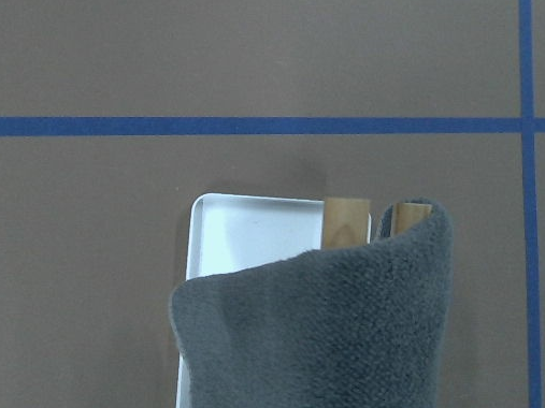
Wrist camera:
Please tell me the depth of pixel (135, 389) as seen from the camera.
10.7 inches.

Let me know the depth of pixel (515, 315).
13.2 inches.

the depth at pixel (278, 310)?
6.5 inches.

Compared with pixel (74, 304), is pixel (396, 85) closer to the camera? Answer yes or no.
No.

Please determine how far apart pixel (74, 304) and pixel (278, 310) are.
5.7 inches.

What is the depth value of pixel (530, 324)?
13.3 inches.

